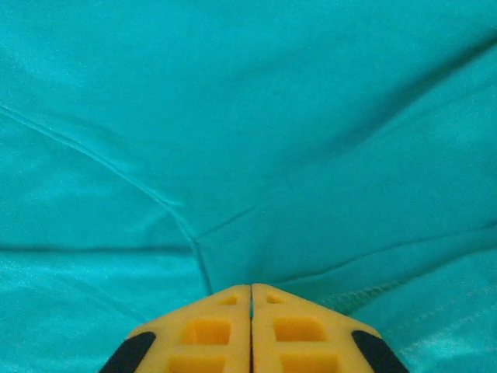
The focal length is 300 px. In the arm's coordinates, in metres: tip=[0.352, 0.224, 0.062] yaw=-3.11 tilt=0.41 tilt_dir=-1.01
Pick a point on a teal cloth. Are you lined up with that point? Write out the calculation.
Teal cloth: at (256, 117)
Going straight down, the gripper lands at: (271, 257)
Offset right in the picture ≈ -0.006 m
Offset up in the picture ≈ 0.059 m
Picture right, in the arm's axes = (cos(yaw), sin(yaw)) = (cos(-3.11), sin(-3.11)) = (-1.000, -0.032)
Picture up, in the arm's axes = (-sin(yaw), cos(yaw)) = (0.032, -1.000)
Move = offset right · picture right + offset up · picture up = -0.006 · (-1.000, -0.032) + 0.059 · (0.032, -1.000) = (0.008, -0.059) m
Goal = tip + move = (0.352, 0.224) + (0.008, -0.059) = (0.360, 0.165) m
Distance to move = √(0.008² + (-0.059)²) = 0.060 m
Lined up (within 0.02 m)? 0.060 ≥ 0.02, so no
